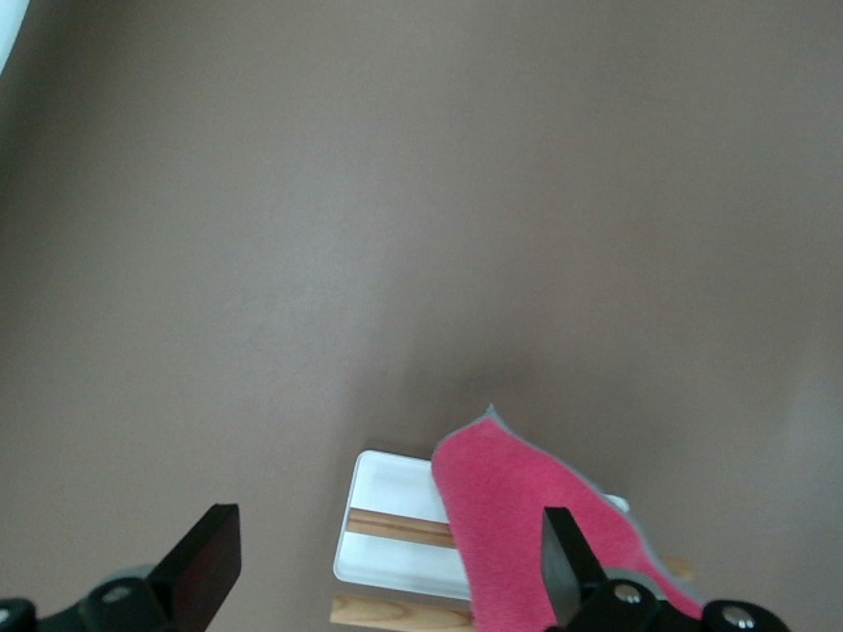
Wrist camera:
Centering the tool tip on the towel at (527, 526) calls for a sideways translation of 6.9 cm to the right.
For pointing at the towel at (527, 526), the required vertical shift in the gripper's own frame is down.
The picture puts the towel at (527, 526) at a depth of 29.5 cm.
